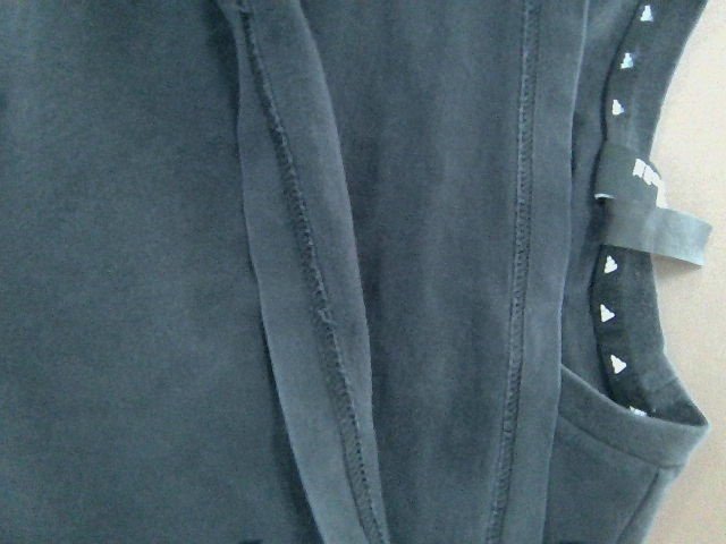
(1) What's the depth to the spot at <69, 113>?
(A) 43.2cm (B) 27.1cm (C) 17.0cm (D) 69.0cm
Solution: (C) 17.0cm
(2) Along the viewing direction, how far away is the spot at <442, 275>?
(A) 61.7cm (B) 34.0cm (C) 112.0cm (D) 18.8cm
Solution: (D) 18.8cm
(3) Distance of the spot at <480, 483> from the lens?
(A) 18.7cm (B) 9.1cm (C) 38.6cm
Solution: (A) 18.7cm
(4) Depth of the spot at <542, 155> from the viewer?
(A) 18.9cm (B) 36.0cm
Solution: (A) 18.9cm
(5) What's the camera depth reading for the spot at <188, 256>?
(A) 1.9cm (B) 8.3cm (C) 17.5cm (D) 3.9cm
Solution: (C) 17.5cm
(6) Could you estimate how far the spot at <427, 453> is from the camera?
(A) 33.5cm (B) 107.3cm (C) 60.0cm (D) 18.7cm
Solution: (D) 18.7cm
